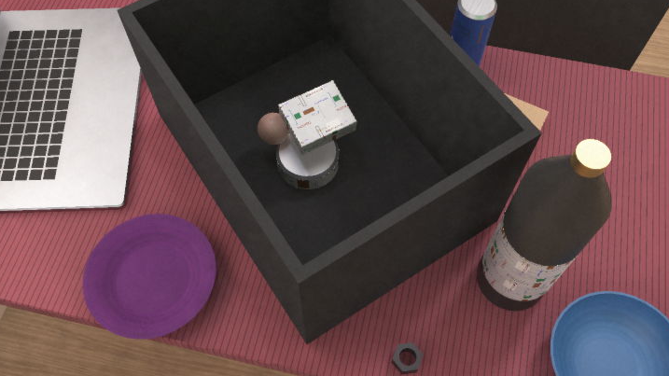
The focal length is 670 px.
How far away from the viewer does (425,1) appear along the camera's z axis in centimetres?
125.1

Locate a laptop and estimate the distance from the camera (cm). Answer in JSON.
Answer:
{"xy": [19, 100], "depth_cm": 97.4}

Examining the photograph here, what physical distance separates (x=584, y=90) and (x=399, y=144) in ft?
0.967

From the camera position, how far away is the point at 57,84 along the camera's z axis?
986 millimetres

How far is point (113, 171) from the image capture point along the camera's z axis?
0.920m

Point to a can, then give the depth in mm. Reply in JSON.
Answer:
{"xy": [473, 22], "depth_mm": 898}

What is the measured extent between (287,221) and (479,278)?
25.8 cm

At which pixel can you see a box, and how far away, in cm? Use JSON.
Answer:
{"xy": [317, 117], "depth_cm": 86.3}

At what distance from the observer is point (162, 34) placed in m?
0.835

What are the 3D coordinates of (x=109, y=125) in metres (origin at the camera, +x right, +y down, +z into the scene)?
(-0.319, -0.089, 0.954)

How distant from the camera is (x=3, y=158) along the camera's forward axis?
930 mm

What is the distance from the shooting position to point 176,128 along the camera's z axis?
86.4 cm

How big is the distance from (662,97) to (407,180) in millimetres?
408

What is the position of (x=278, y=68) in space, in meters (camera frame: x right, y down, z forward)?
(-0.084, -0.180, 1.012)

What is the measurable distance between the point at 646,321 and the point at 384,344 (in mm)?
314

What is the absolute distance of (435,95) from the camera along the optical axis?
2.757 ft

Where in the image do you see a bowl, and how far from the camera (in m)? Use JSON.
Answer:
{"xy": [620, 355], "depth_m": 0.812}

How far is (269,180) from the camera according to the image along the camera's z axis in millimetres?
924
